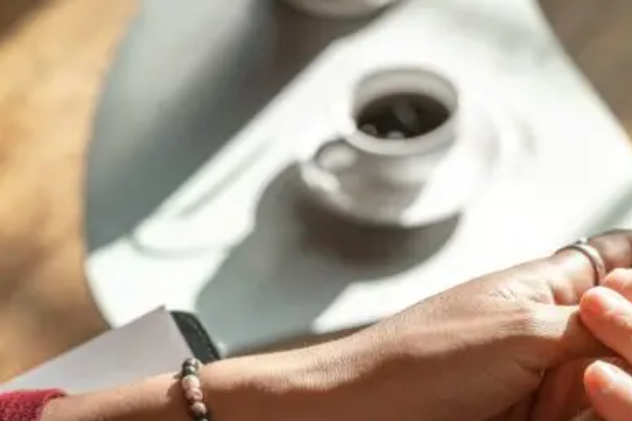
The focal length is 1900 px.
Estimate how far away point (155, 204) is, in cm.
93.8
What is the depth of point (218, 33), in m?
0.998
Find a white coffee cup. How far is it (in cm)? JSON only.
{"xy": [385, 143], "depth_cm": 89.0}
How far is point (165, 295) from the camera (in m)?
0.909
